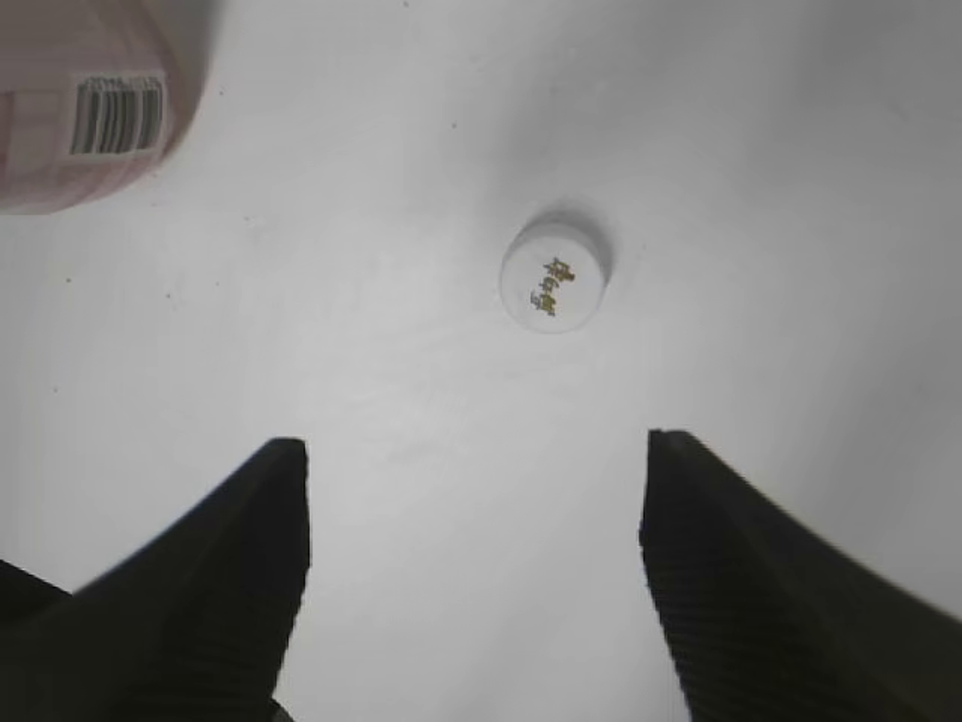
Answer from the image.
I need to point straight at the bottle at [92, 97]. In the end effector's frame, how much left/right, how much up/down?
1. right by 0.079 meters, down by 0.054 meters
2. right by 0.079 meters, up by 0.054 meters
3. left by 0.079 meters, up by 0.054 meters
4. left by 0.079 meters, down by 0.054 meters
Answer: 3.
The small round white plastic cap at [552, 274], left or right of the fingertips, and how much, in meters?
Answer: right by 0.019 meters
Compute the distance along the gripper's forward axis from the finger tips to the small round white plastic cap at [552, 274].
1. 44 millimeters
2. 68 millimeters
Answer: 2.
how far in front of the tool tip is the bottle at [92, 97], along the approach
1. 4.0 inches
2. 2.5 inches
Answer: 2.
